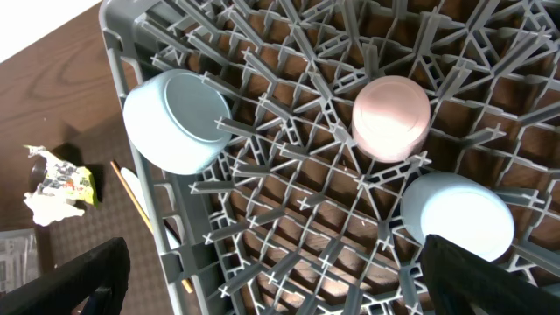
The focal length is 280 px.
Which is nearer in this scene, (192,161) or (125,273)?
(125,273)

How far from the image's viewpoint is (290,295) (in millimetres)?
339

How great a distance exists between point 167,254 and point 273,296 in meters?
0.141

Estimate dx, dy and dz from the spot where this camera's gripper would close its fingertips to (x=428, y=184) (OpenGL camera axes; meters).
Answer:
(0.127, 0.011, -0.143)

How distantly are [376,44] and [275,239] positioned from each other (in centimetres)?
25.7

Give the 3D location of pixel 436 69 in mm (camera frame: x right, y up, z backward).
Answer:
(166, 90, -294)

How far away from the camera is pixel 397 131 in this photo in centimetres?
21.7

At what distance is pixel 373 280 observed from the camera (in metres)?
0.312

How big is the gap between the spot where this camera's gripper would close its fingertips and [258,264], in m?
0.265

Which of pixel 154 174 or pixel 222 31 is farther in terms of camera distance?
pixel 222 31

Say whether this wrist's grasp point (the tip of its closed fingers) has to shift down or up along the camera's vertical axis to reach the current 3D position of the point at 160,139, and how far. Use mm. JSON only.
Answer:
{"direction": "up", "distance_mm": 50}

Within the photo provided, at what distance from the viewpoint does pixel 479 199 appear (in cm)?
19.4

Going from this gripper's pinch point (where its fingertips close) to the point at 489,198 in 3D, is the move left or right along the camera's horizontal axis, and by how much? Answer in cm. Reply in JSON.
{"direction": "right", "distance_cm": 14.5}

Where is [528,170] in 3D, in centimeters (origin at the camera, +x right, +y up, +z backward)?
(24.3, -1.4, -27.1)

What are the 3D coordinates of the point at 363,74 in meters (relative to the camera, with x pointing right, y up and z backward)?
(0.097, 0.092, -0.320)

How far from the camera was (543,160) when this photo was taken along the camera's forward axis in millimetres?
268

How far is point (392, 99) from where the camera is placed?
0.715 feet

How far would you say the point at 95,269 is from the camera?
0.073 meters

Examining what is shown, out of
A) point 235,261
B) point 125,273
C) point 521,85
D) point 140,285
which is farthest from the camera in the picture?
point 140,285

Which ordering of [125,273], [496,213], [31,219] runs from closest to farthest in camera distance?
1. [125,273]
2. [496,213]
3. [31,219]

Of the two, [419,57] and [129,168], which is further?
[129,168]

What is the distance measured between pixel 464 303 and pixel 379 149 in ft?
0.572

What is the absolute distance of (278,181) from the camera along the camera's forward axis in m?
0.354

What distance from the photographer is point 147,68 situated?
388mm

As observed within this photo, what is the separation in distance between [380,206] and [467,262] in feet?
0.830

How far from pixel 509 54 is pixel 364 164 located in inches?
6.28

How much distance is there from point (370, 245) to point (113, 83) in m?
0.463
